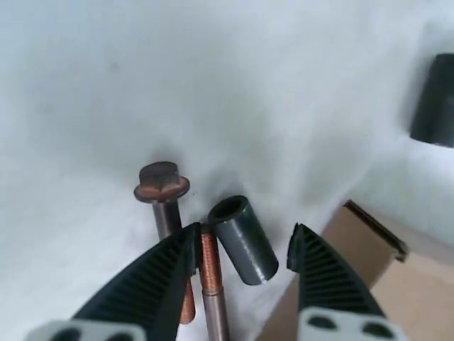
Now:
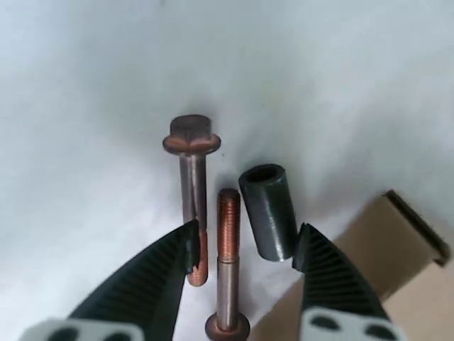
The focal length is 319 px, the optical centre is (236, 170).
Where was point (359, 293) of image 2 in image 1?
on the gripper
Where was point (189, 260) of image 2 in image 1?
on the gripper
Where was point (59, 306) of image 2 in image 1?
out of view
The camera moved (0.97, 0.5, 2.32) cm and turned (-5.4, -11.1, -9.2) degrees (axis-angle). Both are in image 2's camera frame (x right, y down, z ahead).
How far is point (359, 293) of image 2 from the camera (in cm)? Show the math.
Same point in image 1: it moves with the camera, so can't triangulate
Depth ~ 8.7 cm
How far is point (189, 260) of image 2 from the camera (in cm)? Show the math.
Same point in image 1: it moves with the camera, so can't triangulate
Depth ~ 11.6 cm
